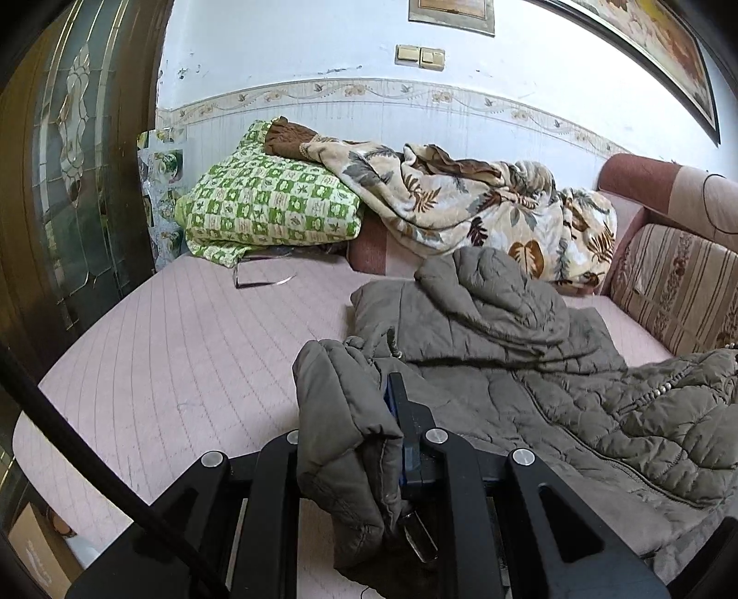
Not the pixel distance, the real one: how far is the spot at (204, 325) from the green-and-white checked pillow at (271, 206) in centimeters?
32.4
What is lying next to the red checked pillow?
The checked pillow is green and white, not red, and a leaf-patterned blanket lies next to it.
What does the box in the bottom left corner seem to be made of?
Brown cardboard
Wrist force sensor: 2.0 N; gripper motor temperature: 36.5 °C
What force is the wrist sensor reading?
The wrist force sensor reads 2.0 N.
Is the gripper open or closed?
The gripper looks closed on a fold of the padded garment.
